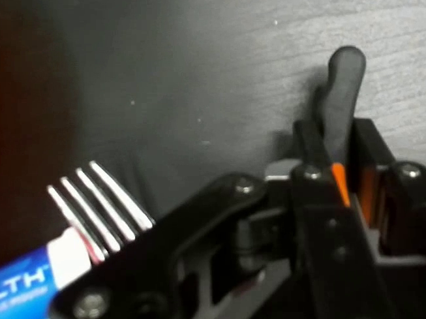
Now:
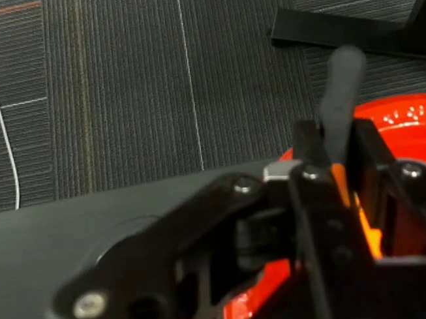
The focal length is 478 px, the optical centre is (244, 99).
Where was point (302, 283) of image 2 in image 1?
on the gripper
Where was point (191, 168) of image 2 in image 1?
out of view
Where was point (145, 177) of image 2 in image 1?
out of view
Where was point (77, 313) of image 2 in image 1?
on the gripper
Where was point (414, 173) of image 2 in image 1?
on the gripper
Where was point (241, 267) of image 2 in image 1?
on the gripper
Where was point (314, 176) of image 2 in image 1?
on the gripper
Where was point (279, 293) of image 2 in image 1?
on the gripper
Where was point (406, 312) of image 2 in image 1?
on the gripper
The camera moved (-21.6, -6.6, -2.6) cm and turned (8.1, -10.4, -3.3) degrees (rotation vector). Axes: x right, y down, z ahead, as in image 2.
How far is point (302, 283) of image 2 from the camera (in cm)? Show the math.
Same point in image 1: it moves with the camera, so can't triangulate
Depth by eye ≈ 9.0 cm
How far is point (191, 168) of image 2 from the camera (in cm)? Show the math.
Same point in image 1: out of view, so can't triangulate
Depth by eye ≈ 100.8 cm
